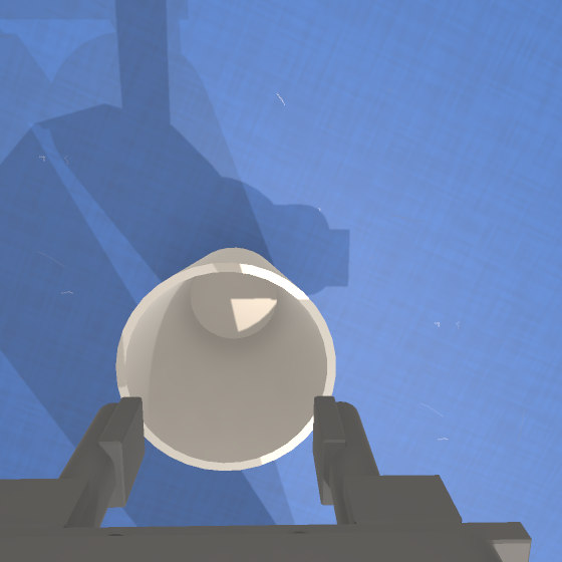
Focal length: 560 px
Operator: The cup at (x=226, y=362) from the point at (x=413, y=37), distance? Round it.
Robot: 18 centimetres
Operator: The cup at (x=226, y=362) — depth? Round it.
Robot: 27 centimetres
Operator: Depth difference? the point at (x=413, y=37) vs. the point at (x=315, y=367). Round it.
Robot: 7 centimetres
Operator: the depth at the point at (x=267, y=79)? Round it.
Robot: 28 centimetres
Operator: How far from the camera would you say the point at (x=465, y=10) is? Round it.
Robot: 28 centimetres
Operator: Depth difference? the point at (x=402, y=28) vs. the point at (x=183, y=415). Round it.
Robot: 6 centimetres
